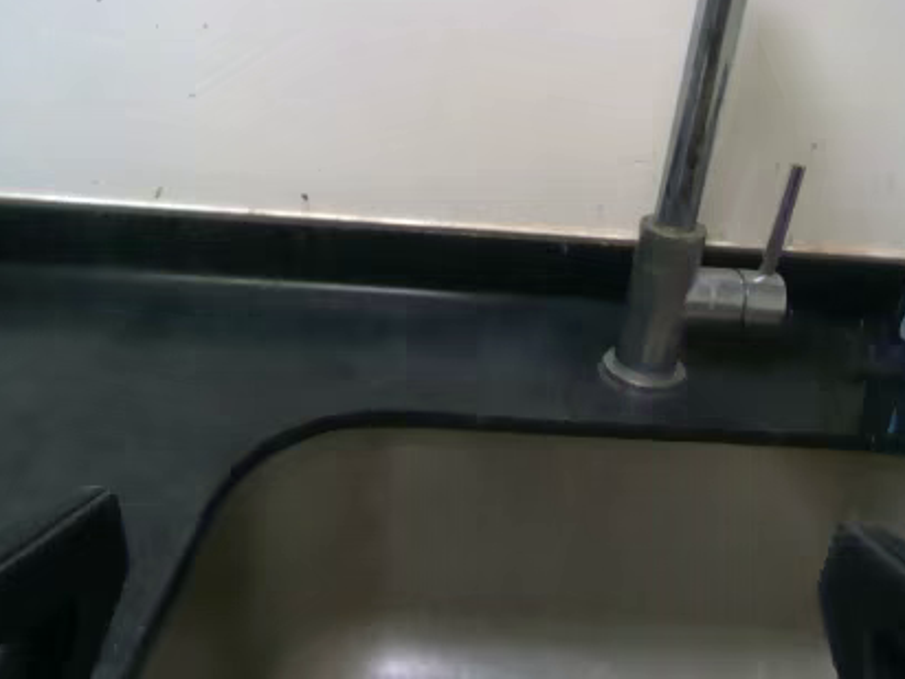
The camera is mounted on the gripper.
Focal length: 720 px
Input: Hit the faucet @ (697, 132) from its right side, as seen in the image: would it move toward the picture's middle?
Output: yes
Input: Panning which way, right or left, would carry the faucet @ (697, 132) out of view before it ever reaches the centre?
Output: left
